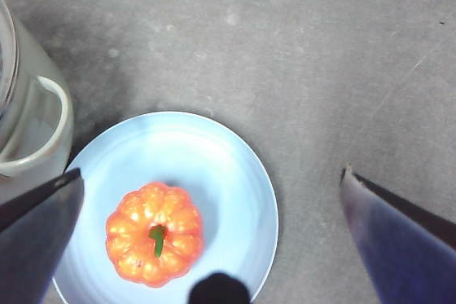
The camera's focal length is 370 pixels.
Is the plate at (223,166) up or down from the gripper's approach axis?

down

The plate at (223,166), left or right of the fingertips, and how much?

right by 1.0cm

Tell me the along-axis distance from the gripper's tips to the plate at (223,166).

19.8cm

